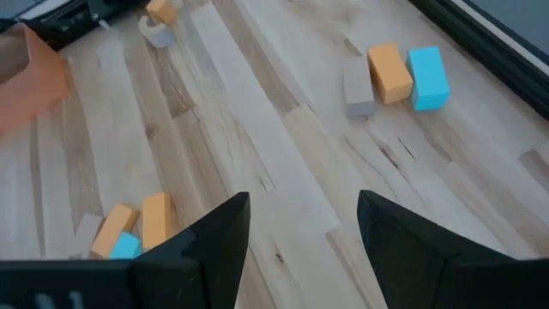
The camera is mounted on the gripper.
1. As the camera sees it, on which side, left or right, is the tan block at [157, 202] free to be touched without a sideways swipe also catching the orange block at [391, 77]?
left
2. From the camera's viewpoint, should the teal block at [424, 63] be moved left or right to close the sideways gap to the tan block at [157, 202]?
left
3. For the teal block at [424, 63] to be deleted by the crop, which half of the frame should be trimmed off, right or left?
right
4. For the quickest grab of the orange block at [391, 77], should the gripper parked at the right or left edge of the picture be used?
right
